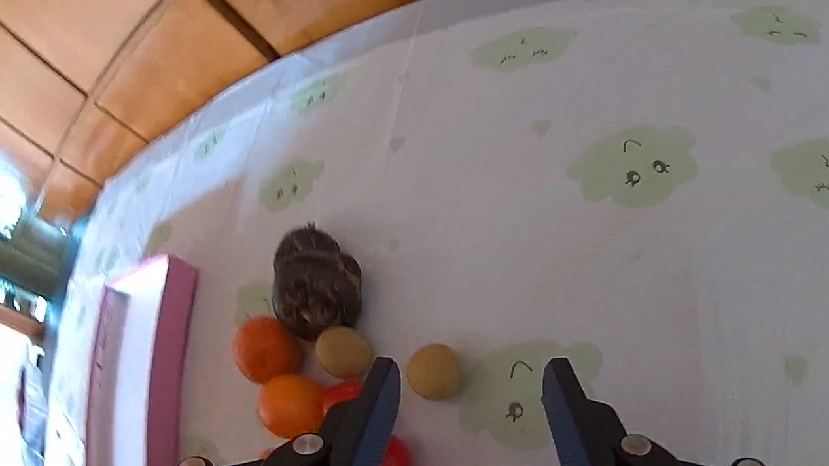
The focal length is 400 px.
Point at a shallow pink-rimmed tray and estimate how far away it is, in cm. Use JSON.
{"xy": [146, 306], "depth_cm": 29.9}
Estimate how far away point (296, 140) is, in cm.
29.2
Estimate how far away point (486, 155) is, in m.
0.214
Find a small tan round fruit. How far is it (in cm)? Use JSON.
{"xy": [433, 371], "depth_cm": 16.1}
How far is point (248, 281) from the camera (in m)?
0.253
